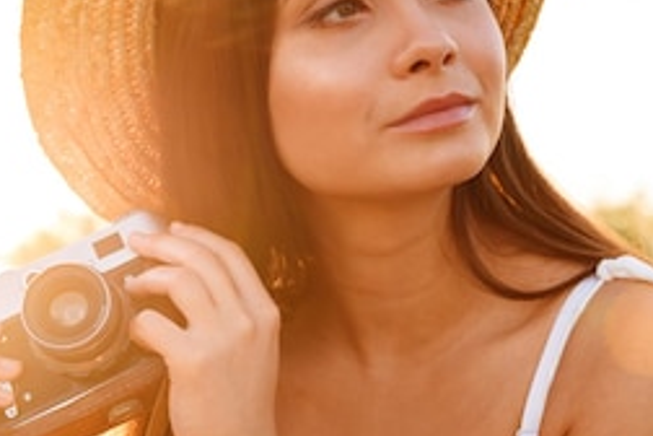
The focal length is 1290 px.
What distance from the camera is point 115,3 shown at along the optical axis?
7.80ft

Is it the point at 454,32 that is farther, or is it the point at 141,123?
the point at 141,123

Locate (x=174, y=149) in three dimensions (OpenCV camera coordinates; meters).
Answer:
(-0.28, -0.13, 2.43)

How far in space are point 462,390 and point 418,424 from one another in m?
0.11

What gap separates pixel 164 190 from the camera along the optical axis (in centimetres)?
248

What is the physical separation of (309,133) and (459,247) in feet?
1.47

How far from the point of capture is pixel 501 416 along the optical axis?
87.5 inches

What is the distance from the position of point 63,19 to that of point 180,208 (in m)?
0.41

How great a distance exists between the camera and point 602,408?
195cm

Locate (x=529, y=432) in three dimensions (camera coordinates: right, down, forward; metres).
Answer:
(0.34, 0.35, 2.12)

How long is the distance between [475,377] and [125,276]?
731mm

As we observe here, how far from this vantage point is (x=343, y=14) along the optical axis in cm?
212

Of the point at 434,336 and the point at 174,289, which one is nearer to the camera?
the point at 174,289

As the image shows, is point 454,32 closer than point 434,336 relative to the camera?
Yes

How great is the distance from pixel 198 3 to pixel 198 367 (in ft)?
2.54

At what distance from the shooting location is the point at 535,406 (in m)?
2.12

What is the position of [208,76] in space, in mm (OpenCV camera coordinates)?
(-214, -256, 2356)

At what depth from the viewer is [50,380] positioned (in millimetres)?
1921

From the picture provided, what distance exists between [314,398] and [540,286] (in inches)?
20.4

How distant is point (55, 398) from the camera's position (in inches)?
75.5

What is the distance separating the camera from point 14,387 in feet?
6.33
